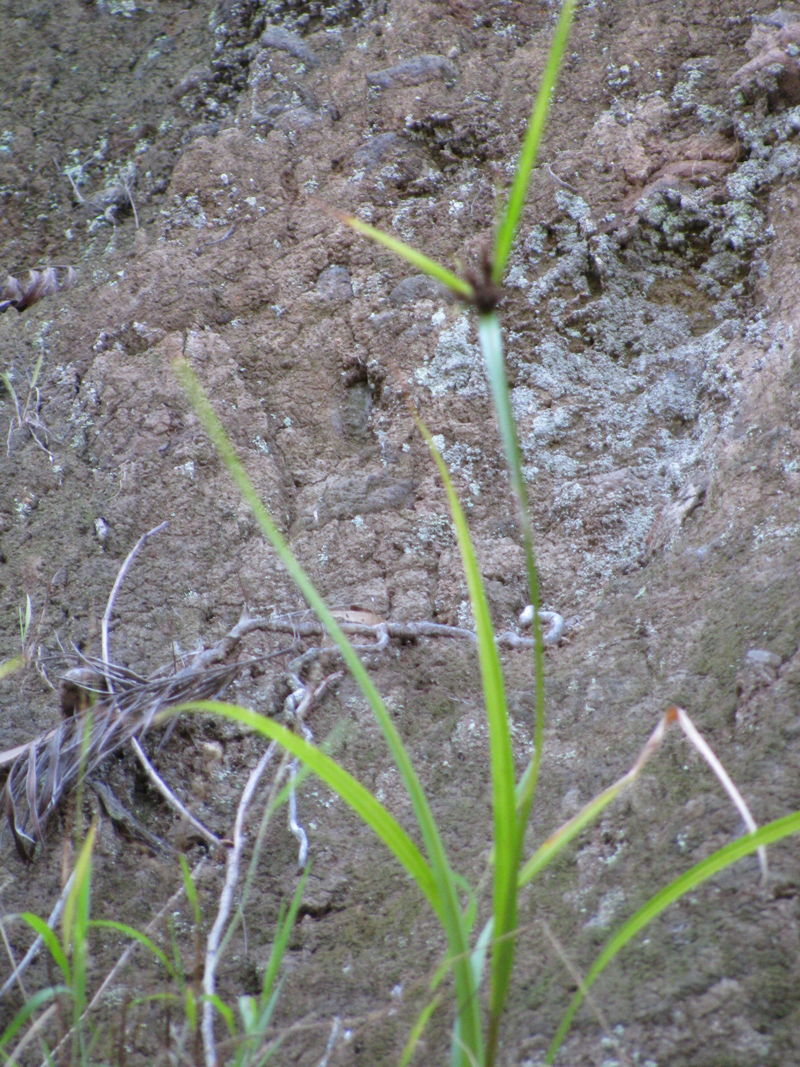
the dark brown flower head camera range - 400 millimeters
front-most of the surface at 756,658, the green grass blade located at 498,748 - the green grass blade located at 498,748
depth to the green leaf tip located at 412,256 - 449 millimeters
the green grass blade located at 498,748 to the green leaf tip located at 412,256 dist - 210 millimeters
